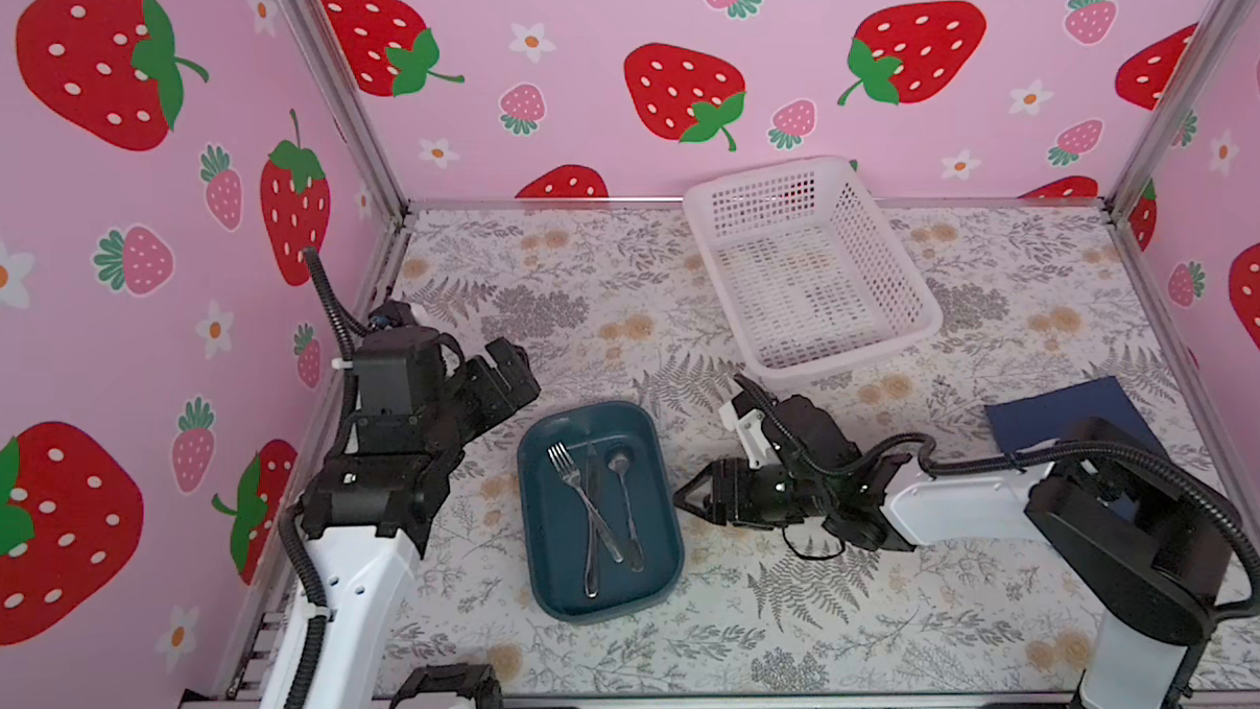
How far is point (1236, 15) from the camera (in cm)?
99.0
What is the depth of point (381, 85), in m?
1.103
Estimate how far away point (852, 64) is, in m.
1.089
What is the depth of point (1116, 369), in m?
1.050
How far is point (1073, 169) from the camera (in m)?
1.230
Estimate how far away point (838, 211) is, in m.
1.174
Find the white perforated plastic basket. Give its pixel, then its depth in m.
(810, 278), 1.138 m
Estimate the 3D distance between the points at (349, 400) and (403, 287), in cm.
59.6
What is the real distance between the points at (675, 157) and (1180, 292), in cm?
78.7
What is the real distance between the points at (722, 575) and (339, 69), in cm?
84.8
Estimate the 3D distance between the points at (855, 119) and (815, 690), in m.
0.772
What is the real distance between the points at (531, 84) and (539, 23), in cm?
10.2
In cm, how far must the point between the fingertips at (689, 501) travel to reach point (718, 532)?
6.3
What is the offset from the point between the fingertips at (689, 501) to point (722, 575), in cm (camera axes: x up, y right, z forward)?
-8.4, 3.8, -0.1
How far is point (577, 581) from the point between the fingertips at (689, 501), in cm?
15.4
